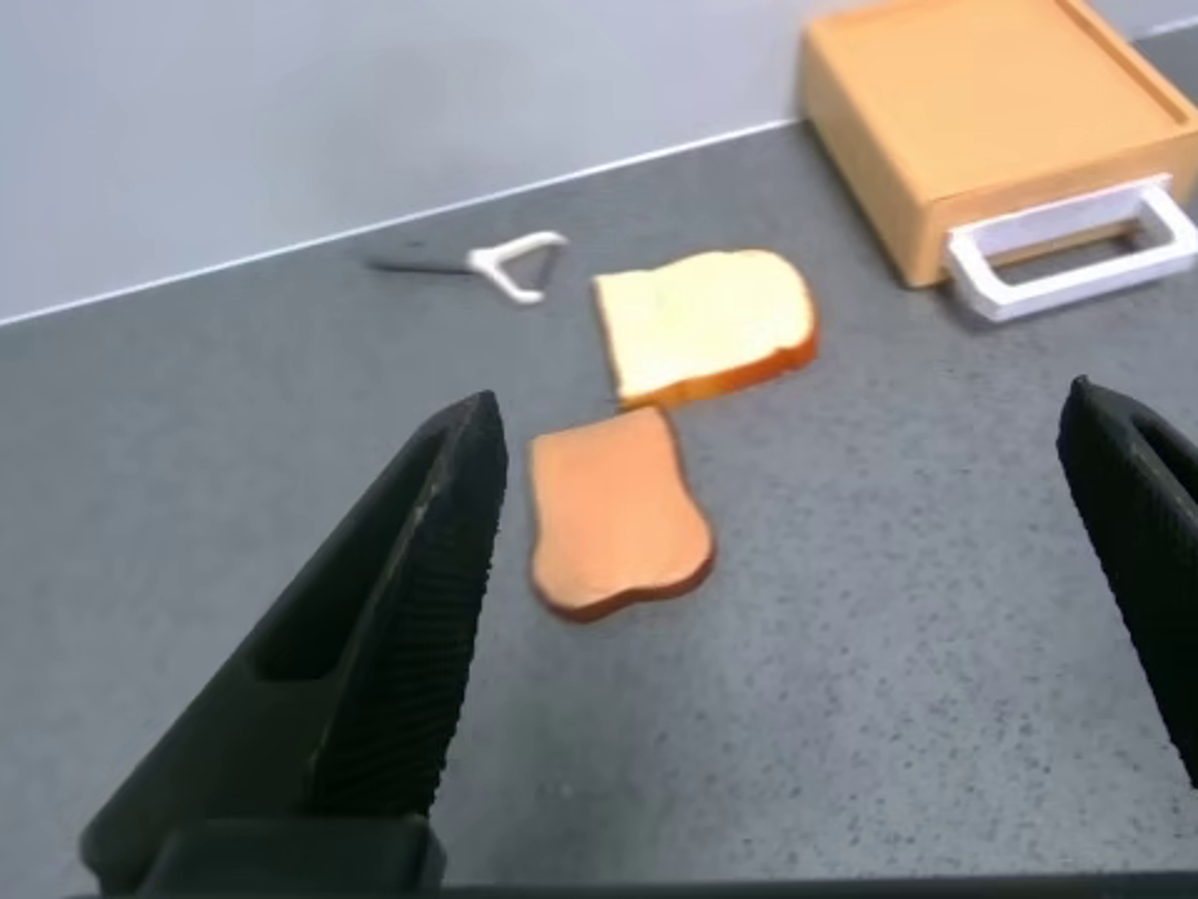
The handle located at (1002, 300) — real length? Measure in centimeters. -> 15.2 cm
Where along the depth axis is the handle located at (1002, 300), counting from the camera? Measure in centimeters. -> 47.1 cm
